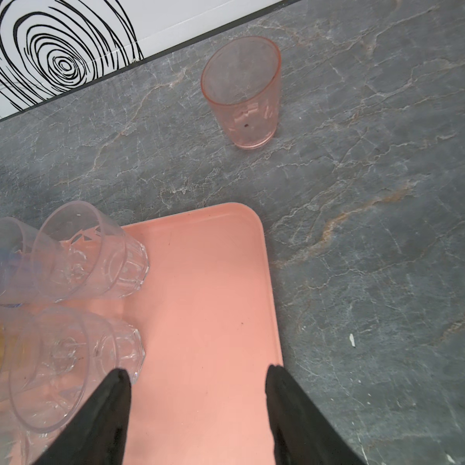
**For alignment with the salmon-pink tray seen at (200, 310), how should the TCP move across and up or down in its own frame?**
right: 7 mm, down: 98 mm

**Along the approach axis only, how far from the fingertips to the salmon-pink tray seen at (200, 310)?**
138 mm

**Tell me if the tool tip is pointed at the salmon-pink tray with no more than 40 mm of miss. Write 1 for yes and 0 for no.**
0

